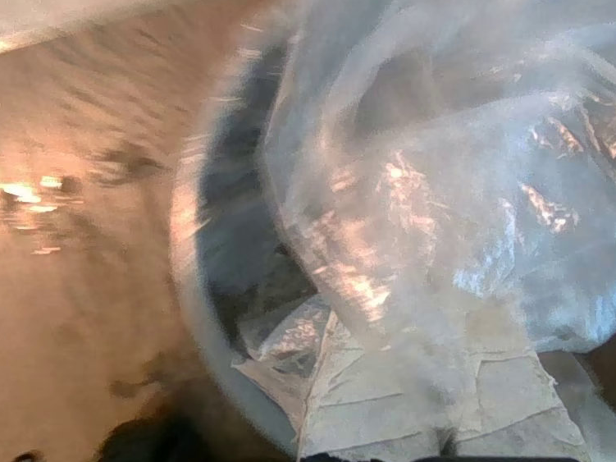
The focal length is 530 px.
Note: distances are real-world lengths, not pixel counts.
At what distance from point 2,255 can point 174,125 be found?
21.0cm

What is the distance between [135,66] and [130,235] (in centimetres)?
15.0

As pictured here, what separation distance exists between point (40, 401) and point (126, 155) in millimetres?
294

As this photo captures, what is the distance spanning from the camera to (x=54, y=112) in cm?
47.1

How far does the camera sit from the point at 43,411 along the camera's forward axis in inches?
23.22

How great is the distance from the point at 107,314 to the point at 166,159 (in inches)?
6.75

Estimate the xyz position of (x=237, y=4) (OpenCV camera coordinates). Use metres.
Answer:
(-0.055, -0.179, 0.429)

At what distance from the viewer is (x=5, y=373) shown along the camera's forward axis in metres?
0.572

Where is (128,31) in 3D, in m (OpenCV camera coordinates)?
(-0.143, -0.160, 0.444)

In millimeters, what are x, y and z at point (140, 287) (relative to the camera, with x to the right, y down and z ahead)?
(-158, 55, 524)

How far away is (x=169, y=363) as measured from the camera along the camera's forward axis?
555 mm

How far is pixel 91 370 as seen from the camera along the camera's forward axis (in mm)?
563

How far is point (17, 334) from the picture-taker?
1.813 ft

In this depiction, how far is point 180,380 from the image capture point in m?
0.561

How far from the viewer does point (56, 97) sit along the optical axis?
466 mm

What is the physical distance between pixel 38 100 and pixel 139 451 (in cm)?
32.0

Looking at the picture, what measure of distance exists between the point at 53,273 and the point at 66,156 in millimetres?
116

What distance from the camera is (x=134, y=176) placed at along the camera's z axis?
0.485 metres
